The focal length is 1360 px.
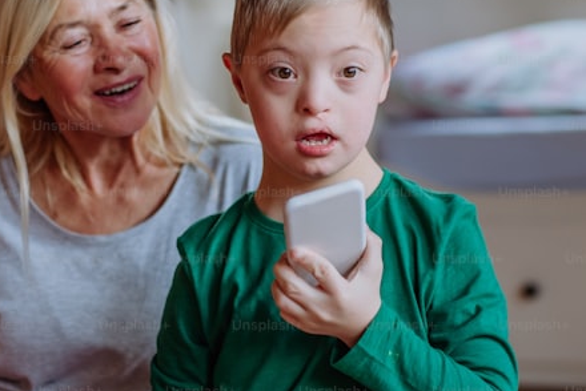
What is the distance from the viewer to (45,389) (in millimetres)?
1515

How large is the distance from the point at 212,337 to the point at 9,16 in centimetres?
46

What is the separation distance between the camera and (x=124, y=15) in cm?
146

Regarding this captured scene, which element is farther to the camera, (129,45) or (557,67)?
(557,67)

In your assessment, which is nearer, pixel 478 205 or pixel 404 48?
pixel 478 205

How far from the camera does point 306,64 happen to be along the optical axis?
1.07 meters

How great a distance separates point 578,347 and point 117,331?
141 centimetres

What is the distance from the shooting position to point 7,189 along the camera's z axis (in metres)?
1.51

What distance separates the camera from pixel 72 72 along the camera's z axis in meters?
1.43

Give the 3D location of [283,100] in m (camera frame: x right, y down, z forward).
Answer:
(-0.01, -0.08, 1.08)

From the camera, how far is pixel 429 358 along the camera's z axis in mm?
1043

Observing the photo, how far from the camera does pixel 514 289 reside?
8.94 ft

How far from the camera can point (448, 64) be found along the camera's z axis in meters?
2.84

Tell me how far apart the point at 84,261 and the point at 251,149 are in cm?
22

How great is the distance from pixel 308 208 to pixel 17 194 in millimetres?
598

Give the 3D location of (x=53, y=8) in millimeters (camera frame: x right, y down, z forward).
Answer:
(-251, -196, 1418)

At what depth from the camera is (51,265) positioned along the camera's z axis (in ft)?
4.84

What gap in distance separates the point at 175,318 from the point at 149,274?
0.29 m

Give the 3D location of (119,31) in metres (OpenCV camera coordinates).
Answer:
(-0.19, -0.18, 1.45)

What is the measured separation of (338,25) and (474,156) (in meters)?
1.66

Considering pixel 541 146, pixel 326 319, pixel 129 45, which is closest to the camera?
pixel 326 319

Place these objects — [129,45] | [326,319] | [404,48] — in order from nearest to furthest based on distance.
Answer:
[326,319] → [129,45] → [404,48]

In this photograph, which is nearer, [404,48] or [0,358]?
[0,358]
